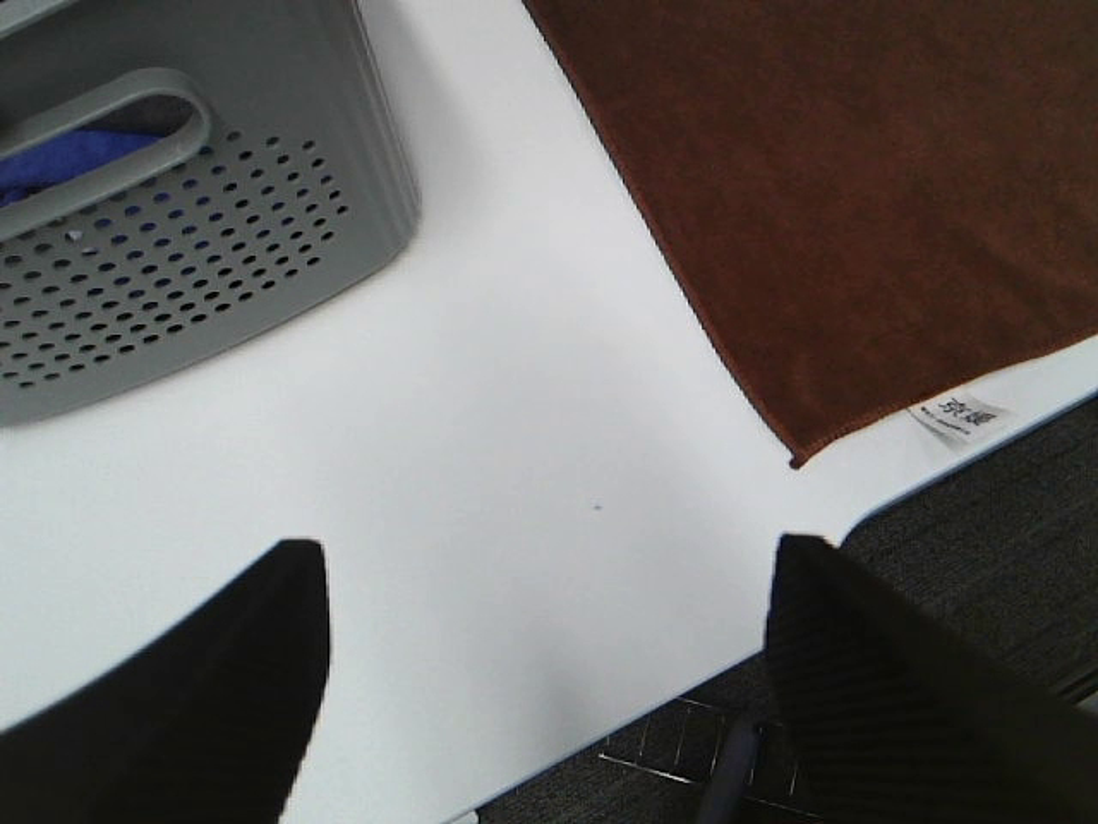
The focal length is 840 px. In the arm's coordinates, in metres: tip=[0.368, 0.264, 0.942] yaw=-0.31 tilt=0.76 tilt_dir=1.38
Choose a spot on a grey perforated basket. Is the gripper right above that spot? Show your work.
Grey perforated basket: at (184, 248)
Where the gripper would land: (591, 677)
Gap right in the image ≈ -0.145 m
Gap up in the image ≈ 0.144 m
Image right, in the arm's axes = (cos(yaw), sin(yaw)) = (cos(-0.31), sin(-0.31)) = (0.952, -0.305)
Image up, in the arm's axes = (-sin(yaw), cos(yaw)) = (0.305, 0.952)
Move = gap right × image right + gap up × image up = -0.145 × (0.952, -0.305) + 0.144 × (0.305, 0.952) = (-0.094, 0.181) m
Goal = tip + move = (0.368, 0.264) + (-0.094, 0.181) = (0.274, 0.445) m
Distance to move = √((-0.094)² + 0.181²) = 0.204 m
Lined up (within 0.02 m)? 0.204 ≥ 0.02, so no
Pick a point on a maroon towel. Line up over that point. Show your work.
Maroon towel: at (860, 175)
Where the gripper would land: (591, 677)
Gap right in the image ≈ 0.127 m
Gap up in the image ≈ 0.221 m
Image right, in the arm's axes = (cos(yaw), sin(yaw)) = (cos(-0.31), sin(-0.31)) = (0.952, -0.305)
Image up, in the arm's axes = (-sin(yaw), cos(yaw)) = (0.305, 0.952)
Move = gap right × image right + gap up × image up = 0.127 × (0.952, -0.305) + 0.221 × (0.305, 0.952) = (0.188, 0.172) m
Goal = tip + move = (0.368, 0.264) + (0.188, 0.172) = (0.556, 0.436) m
Distance to move = √(0.188² + 0.172²) = 0.255 m
Already lined up (within 0.02 m)? 0.255 ≥ 0.02, so no
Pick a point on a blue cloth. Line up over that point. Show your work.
Blue cloth: at (71, 155)
Where the gripper would land: (591, 677)
Gap right in the image ≈ -0.159 m
Gap up in the image ≈ 0.149 m
Image right, in the arm's axes = (cos(yaw), sin(yaw)) = (cos(-0.31), sin(-0.31)) = (0.952, -0.305)
Image up, in the arm's axes = (-sin(yaw), cos(yaw)) = (0.305, 0.952)
Move = gap right × image right + gap up × image up = -0.159 × (0.952, -0.305) + 0.149 × (0.305, 0.952) = (-0.106, 0.190) m
Goal = tip + move = (0.368, 0.264) + (-0.106, 0.190) = (0.262, 0.454) m
Distance to move = √((-0.106)² + 0.190²) = 0.218 m
Already lined up (within 0.02 m)? 0.218 ≥ 0.02, so no
